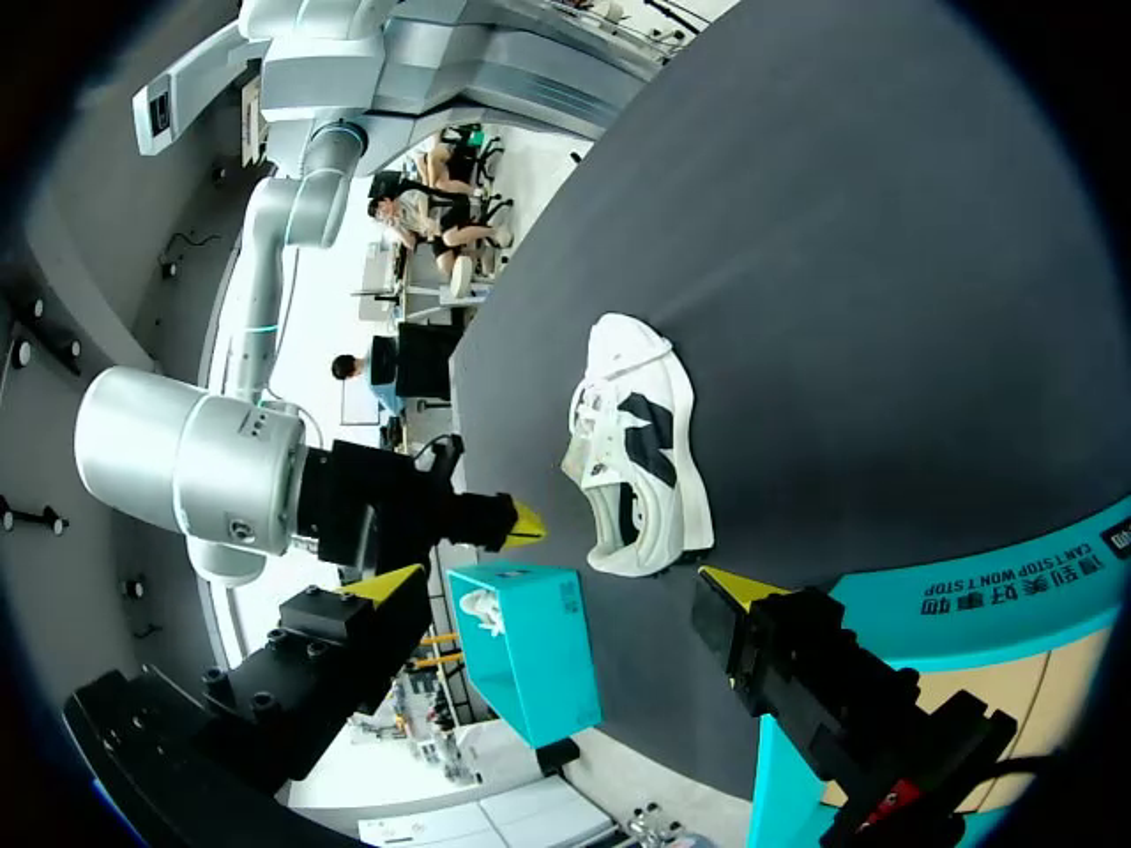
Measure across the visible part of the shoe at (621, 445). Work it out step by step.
True size ~ 12.9 cm
Endpoints: (564, 454), (689, 435)
Apparent size = sqrt((689 - 564)**2 + (454 - 435)**2) = 126 px
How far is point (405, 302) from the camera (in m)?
2.900
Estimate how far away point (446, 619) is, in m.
2.955
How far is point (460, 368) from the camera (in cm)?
113.1
